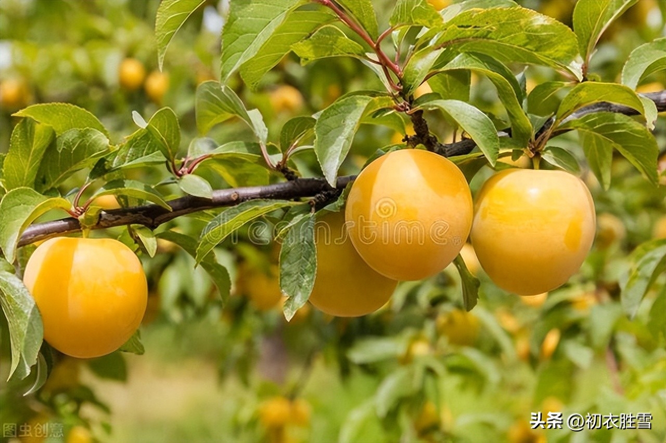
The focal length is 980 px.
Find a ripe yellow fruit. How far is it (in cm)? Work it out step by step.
Pixel: (409, 214)
Edges: (389, 276), (428, 152)
Apparent size = sqrt((428 - 389)**2 + (276 - 152)**2) = 130 px
Physical size ~ 5.2 cm
Distance = focal length * physical size / apparent size = 980 * 5.2 / 130 = 39.2 cm
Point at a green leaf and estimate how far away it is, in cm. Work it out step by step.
Pixel: (511, 38)
Edges: (421, 38), (576, 46)
Apparent size = sqrt((576 - 421)**2 + (46 - 38)**2) = 155 px
Physical size ~ 6.0 cm
Distance = focal length * physical size / apparent size = 980 * 6.0 / 155 = 37.9 cm
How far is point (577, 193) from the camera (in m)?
0.404
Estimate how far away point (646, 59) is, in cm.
42.5
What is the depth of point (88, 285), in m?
0.395
